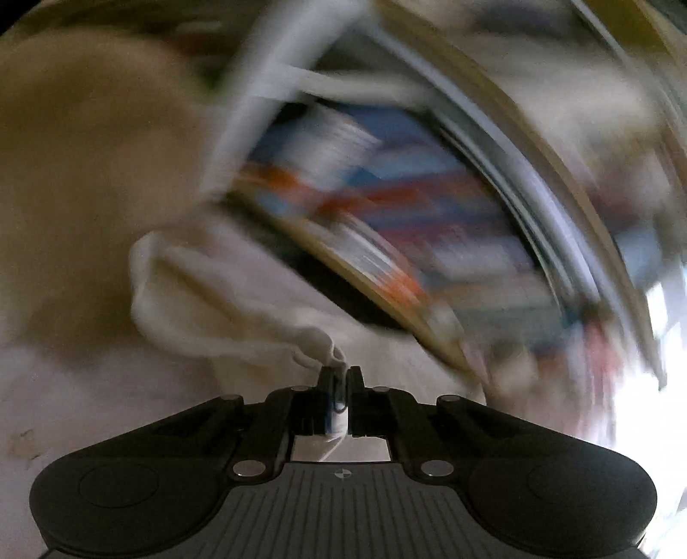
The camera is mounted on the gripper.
The surface at (400, 545) is it farther from camera than the surface at (580, 143)?
no
The surface at (200, 446) is it farther from camera than the surface at (129, 402)?
no
The surface at (363, 212) is it farther from camera than the surface at (142, 55)?
yes
How far is the surface at (523, 390) from me, looking through this camera (m)? Leave out the unit.
0.487
How far are the surface at (142, 55) and the surface at (400, 545) from each other (m)? Leave out the unit.
0.289
Can you measure the surface at (523, 390) to the surface at (363, 212) (m)? Leave out the unit.
0.406
